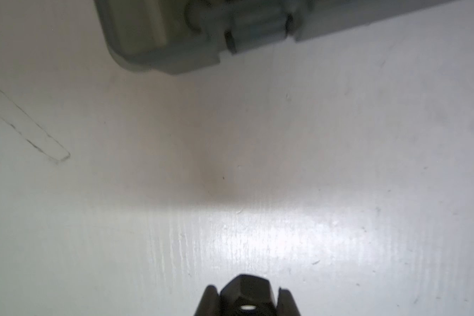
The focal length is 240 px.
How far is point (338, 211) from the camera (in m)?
0.14
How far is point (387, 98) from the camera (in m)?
0.13
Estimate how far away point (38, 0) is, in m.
0.12
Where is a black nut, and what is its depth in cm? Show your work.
Pixel: (247, 296)
Opposite edges: (221, 308), (275, 307)
Span in pixels = √((275 − 221)² + (308 − 307)²) = 54 px
True span ≈ 1.9 cm
Distance from the camera = focal length × true span / span in pixels = 240 × 1.9 / 54 = 8.4 cm
